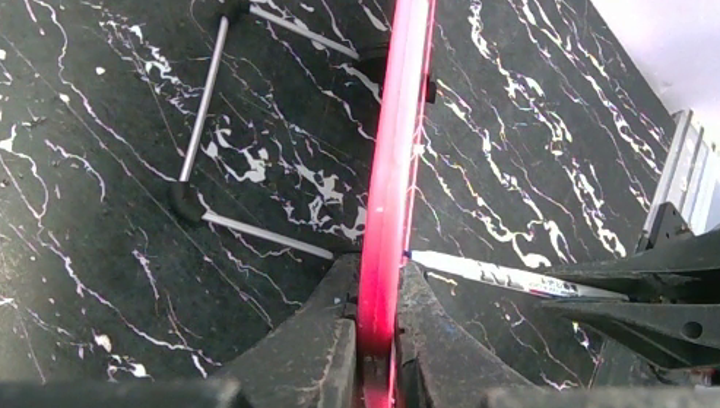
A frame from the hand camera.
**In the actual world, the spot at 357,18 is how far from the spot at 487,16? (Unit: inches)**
About 6.7 inches.

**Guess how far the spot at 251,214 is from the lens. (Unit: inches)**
About 14.8 inches.

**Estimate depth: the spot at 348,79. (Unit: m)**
About 0.458 metres.

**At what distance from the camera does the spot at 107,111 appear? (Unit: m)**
About 0.343 metres.

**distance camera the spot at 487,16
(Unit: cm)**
About 59.5 centimetres.

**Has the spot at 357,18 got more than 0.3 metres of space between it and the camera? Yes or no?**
Yes.

